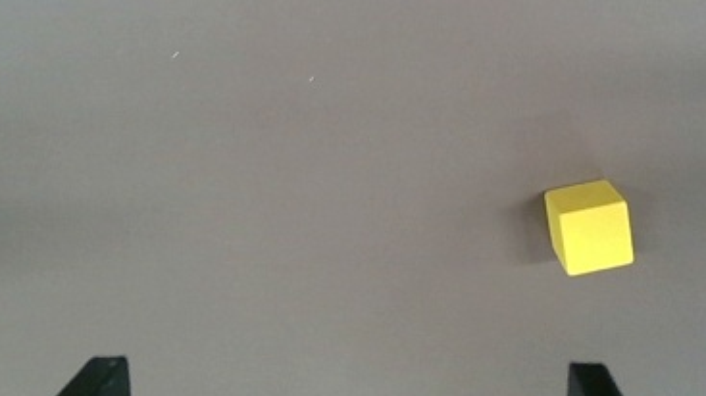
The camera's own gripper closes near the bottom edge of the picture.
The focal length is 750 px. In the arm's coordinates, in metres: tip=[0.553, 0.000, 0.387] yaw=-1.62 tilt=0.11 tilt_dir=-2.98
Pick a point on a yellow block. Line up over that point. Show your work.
Yellow block: pixel (589, 222)
Going straight down, the gripper lands at: (372, 75)
Offset right in the image ≈ 0.152 m
Offset up in the image ≈ -0.101 m
Image right, in the arm's axes = (cos(yaw), sin(yaw)) = (cos(-1.62), sin(-1.62)) = (-0.049, -0.999)
Image up, in the arm's axes = (-sin(yaw), cos(yaw)) = (0.999, -0.049)
Move = offset right × image right + offset up × image up = 0.152 × (-0.049, -0.999) + (-0.101) × (0.999, -0.049) = (-0.108, -0.147) m
Target = tip + move = (0.553, 0.000) + (-0.108, -0.147) = (0.445, -0.147) m
Distance to move = √((-0.108)² + (-0.147)²) = 0.182 m
Lined up to begin with (within 0.02 m)? 0.182 ≥ 0.02, so no
